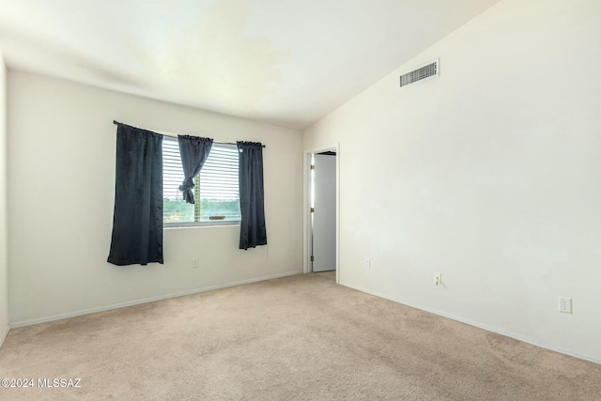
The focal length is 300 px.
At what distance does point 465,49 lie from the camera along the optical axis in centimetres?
302

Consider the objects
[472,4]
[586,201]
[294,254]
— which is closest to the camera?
[586,201]

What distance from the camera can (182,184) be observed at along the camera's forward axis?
12.7 feet

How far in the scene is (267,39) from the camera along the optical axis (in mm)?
2750

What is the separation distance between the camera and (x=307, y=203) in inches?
200

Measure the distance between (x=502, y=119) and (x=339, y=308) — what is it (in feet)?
8.34

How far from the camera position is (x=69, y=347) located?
8.16 ft

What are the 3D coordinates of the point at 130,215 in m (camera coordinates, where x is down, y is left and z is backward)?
(0.17, 1.94, -3.41)

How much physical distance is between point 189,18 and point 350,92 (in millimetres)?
2309

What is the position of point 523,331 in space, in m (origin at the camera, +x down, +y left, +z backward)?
(1.15, -1.97, -2.63)

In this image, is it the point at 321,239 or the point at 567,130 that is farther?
the point at 321,239

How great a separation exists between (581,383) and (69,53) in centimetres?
472

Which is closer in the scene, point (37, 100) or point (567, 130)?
point (567, 130)

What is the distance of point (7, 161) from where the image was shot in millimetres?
2859

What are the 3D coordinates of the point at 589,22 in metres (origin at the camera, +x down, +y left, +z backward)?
(-1.39, -2.25, -2.32)

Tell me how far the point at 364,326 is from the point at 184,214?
2.63 m

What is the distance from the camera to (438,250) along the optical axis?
10.6 feet

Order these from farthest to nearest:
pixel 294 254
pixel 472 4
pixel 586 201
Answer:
pixel 294 254 > pixel 472 4 > pixel 586 201

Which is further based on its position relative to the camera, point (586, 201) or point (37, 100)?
point (37, 100)

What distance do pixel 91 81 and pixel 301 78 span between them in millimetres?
2258

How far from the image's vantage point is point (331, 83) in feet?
12.1

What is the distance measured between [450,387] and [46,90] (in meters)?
4.40

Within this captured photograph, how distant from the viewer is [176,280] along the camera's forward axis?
12.6ft
